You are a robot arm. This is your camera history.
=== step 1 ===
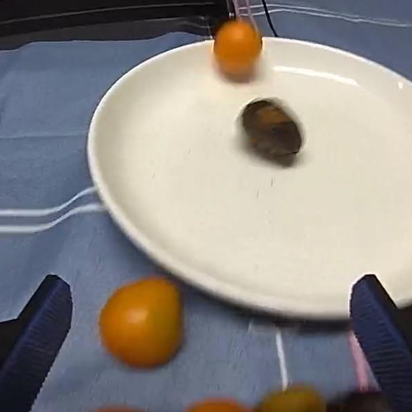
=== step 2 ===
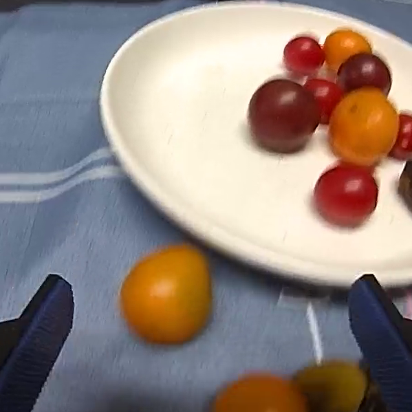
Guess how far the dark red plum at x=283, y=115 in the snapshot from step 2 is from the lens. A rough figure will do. 22 cm or so.
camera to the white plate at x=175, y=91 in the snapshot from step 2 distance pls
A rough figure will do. I'd say 27 cm.
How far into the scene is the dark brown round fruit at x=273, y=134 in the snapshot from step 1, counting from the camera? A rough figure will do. It's 25 cm away.
